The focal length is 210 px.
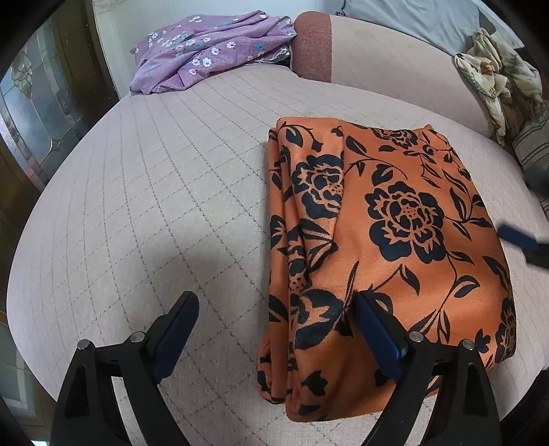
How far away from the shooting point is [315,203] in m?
0.138

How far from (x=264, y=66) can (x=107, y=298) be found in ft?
1.974

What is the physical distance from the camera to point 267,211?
18.9cm

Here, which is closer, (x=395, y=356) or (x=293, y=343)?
(x=395, y=356)

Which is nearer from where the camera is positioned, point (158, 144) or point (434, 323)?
point (434, 323)

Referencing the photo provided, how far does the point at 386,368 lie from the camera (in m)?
0.063

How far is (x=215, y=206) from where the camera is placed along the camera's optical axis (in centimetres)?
19.4

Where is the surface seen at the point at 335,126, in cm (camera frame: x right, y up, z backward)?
(5.8, 10.6, -17.8)

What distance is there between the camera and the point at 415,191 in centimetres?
14.6

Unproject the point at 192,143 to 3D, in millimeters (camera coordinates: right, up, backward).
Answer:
(-112, 126, -250)

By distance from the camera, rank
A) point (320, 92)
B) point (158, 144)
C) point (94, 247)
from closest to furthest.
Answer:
point (94, 247)
point (158, 144)
point (320, 92)

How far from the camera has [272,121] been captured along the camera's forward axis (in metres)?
0.270

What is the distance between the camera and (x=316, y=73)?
42.4 centimetres

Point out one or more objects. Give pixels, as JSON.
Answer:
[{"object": "padded headboard", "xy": [377, 58]}, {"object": "cream patterned cloth", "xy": [498, 79]}, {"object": "purple flowered garment", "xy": [209, 48]}]

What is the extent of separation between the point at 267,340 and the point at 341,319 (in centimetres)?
5.5

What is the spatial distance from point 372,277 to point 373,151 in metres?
0.123

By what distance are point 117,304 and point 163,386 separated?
83mm

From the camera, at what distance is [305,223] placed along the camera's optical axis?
0.442ft
